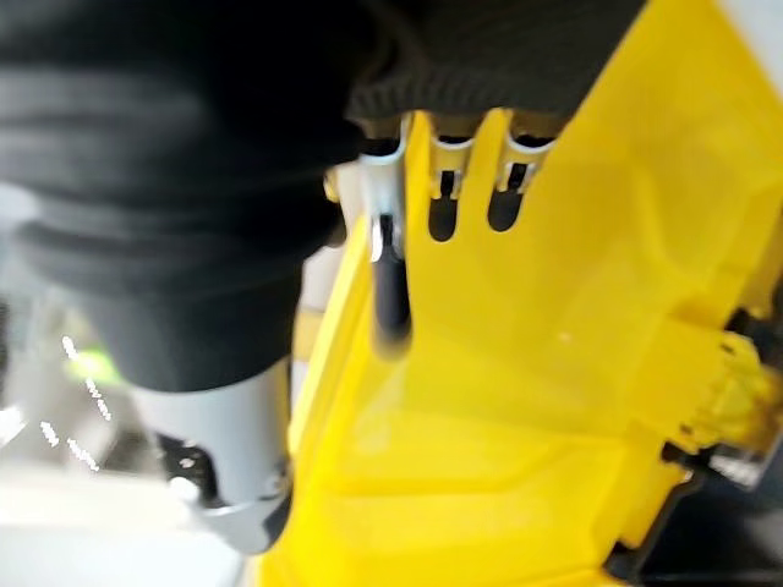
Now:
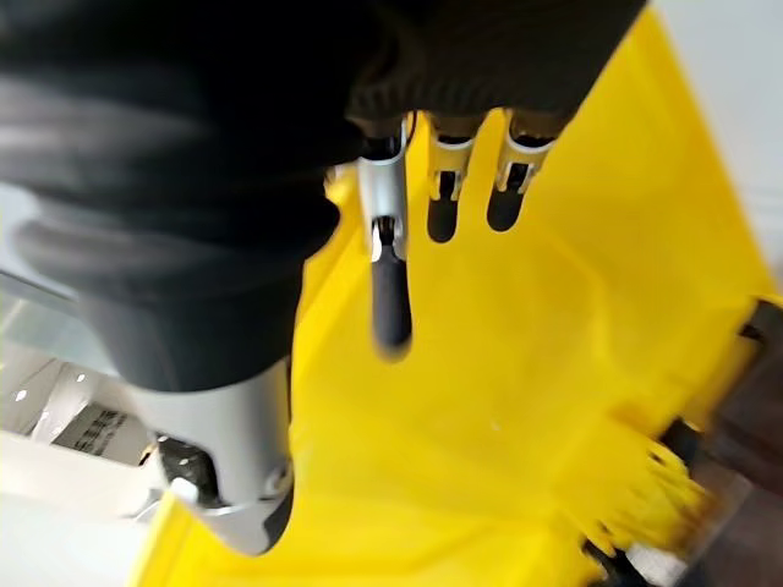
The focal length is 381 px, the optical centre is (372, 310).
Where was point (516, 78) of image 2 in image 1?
on the gripper
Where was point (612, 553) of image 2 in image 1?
[697, 449]
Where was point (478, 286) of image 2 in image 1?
[562, 171]
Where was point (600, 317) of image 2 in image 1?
[669, 203]
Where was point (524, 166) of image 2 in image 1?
on the gripper
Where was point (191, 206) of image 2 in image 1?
on the gripper
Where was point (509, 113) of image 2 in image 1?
on the gripper
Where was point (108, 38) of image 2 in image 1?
on the gripper
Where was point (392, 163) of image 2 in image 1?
on the gripper
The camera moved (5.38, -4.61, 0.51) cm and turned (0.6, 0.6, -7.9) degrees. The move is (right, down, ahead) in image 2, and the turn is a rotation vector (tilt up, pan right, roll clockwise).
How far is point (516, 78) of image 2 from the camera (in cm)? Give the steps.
In image 1: it moves with the camera, so can't triangulate
Estimated depth ≈ 6.4 cm
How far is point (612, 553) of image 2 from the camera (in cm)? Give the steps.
In image 1: (697, 449)
Lens distortion: small
With the camera's turn undone = (697, 449) rotated by (-0.6, -0.6, 7.9) degrees = (669, 495)
Shift in y = 495 - 553 = -58 px
Pixels from centre = 495 - 310 = 185 px
Depth = (focal length * move down - pixels from centre * move ahead) / shift = (381 * (-4.61) - 185 * 0.51) / (-58) = (-1756.41 - 94.35) / (-58) = -1850.76 / (-58) = 31.9 cm
